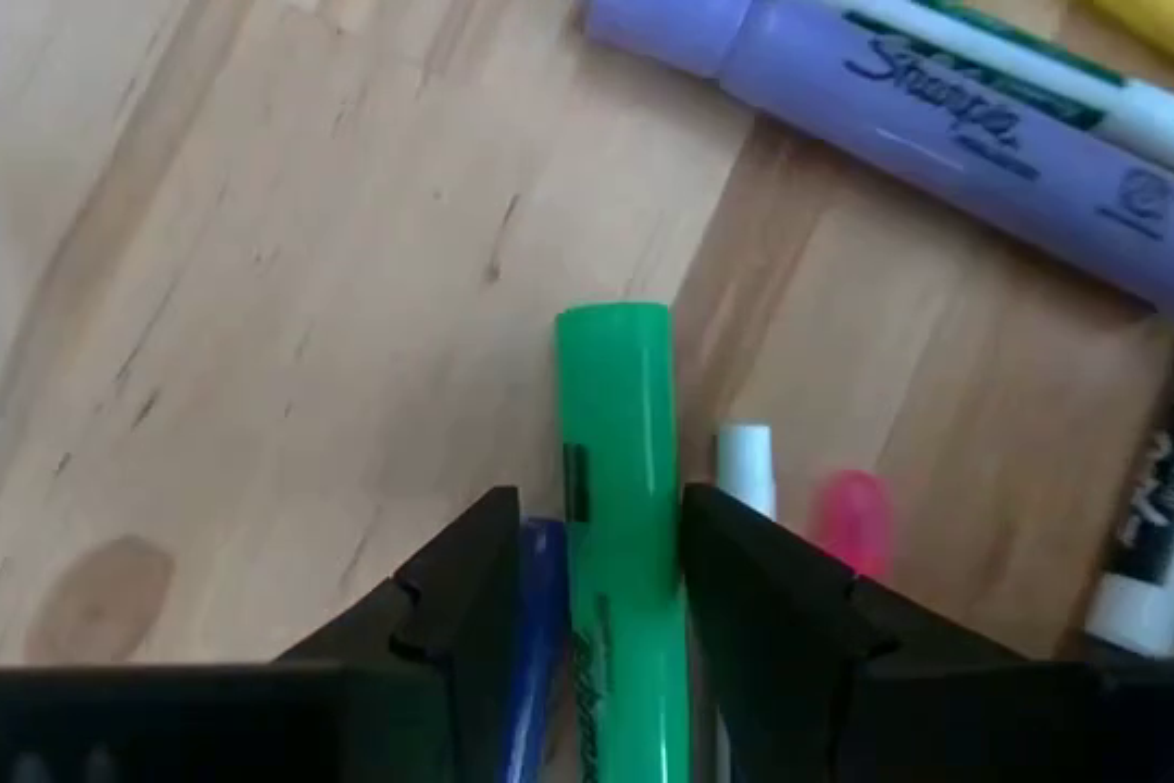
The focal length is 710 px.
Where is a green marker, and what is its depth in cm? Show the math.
Position in the image: (612, 336)
Endpoints: (570, 546), (675, 541)
Size in the image = √((675 − 570)² + (546 − 541)²) = 105 px
Real size ≈ 1.3 cm
Depth = focal length × real size / size in the image = 710 × 1.3 / 105 = 8.8 cm
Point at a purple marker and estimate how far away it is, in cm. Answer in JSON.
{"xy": [868, 88], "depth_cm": 10.4}
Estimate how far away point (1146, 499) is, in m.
0.12
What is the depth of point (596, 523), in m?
0.09
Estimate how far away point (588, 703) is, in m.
0.09
